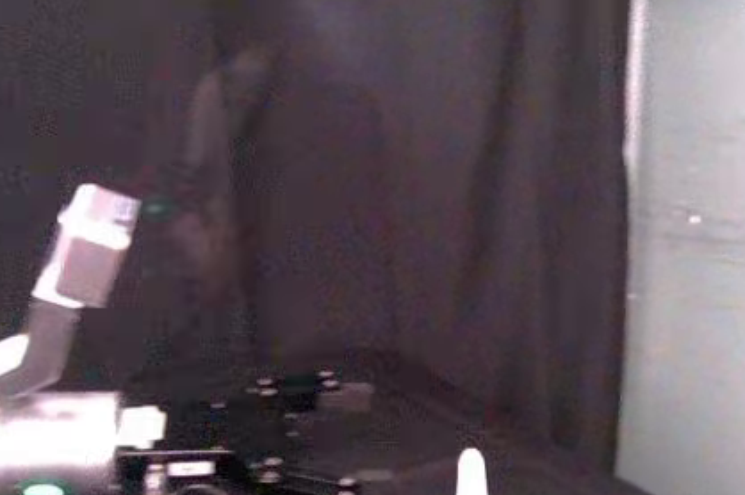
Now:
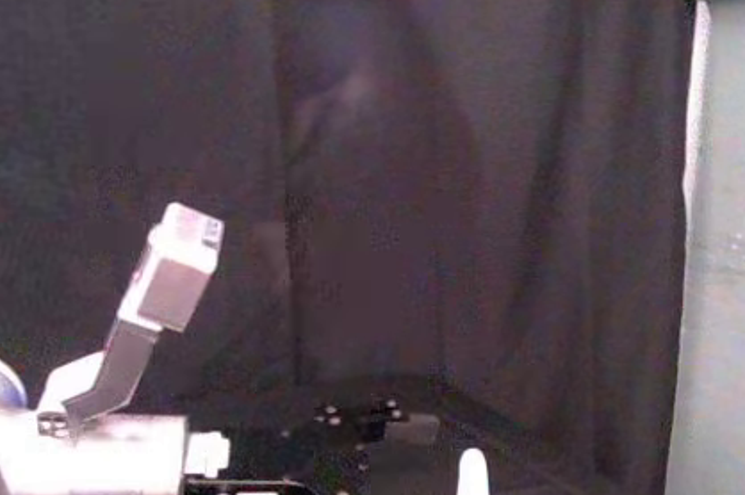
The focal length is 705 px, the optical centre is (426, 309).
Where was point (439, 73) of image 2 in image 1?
[381, 50]
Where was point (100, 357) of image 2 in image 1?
[26, 336]
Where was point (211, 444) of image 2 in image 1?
[145, 417]
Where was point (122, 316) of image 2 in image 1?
[38, 295]
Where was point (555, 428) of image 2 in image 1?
[511, 397]
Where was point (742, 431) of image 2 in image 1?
[689, 393]
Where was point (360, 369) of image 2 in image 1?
[316, 346]
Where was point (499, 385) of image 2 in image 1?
[455, 357]
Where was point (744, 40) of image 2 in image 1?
[677, 8]
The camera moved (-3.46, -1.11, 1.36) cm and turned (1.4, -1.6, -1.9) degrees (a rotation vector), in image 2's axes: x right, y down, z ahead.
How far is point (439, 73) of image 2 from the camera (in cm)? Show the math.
Same point in image 1: (381, 50)
Lens distortion: small
With the camera's turn undone = (381, 50) rotated by (-1.4, 1.6, 1.9) degrees = (409, 69)
Disparity in x = 409 - 439 = -30 px
Pixels from centre = 409 - 426 = -17 px
Depth = (focal length * move right - pixels from centre * move ahead) / disparity = (705 * (-3.46) - (-17) * 1.36) / (-30) = (-2439.3 - (-23.12)) / (-30) = -2416.18 / (-30) = 80.5 cm
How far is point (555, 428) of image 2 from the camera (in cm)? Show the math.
Same point in image 1: (511, 397)
Lens distortion: small
With the camera's turn undone = (511, 397) rotated by (-1.4, 1.6, 1.9) degrees = (528, 418)
Disparity in x = 528 - 555 = -27 px
Pixels from centre = 528 - 426 = 102 px
Depth = (focal length * move right - pixels from centre * move ahead) / disparity = (705 * (-3.46) - 102 * 1.36) / (-27) = (-2439.3 - 138.72) / (-27) = -2578.02 / (-27) = 95.5 cm
